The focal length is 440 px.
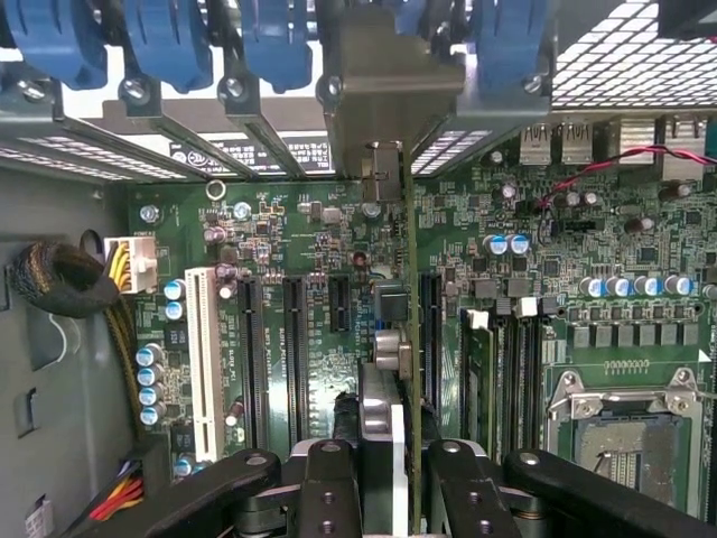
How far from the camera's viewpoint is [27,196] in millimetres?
146

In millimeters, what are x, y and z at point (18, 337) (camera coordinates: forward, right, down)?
(143, -111, 21)

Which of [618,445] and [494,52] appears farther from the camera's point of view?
[618,445]

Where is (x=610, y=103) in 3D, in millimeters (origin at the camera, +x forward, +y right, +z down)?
(159, 92, -62)

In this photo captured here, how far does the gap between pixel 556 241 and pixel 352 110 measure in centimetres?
14.4

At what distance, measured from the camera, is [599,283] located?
197 mm

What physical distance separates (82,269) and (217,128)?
0.092m

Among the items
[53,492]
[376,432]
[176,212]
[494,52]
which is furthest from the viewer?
[176,212]

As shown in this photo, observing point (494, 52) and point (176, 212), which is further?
point (176, 212)

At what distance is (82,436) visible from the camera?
173 mm

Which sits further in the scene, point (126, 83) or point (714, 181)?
point (714, 181)

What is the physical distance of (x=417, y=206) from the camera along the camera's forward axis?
0.201 meters

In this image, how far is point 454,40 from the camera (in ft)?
0.279

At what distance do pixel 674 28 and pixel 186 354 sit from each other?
0.202m

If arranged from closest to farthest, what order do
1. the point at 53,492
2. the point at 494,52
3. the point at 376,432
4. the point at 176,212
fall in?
the point at 494,52, the point at 376,432, the point at 53,492, the point at 176,212

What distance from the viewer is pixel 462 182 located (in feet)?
0.656

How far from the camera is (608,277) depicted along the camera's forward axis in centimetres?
20.5

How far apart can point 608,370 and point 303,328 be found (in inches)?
5.77

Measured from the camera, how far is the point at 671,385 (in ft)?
0.689

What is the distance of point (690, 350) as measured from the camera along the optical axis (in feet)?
0.685

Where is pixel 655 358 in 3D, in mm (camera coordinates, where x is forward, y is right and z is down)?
(209, 143, 40)

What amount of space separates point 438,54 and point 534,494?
92mm

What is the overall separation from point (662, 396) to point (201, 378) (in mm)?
214
